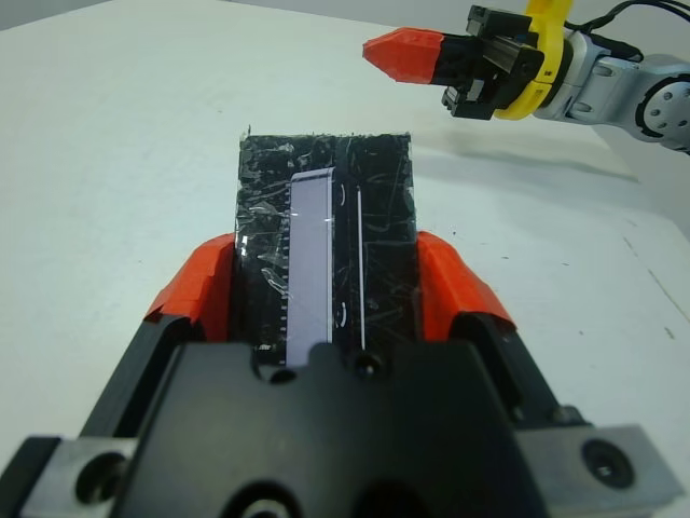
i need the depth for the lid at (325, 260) roughly 4.2 inches
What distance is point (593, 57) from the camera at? roughly 8.3 inches
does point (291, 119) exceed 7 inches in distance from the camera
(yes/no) yes
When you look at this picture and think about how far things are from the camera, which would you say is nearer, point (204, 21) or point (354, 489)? point (354, 489)
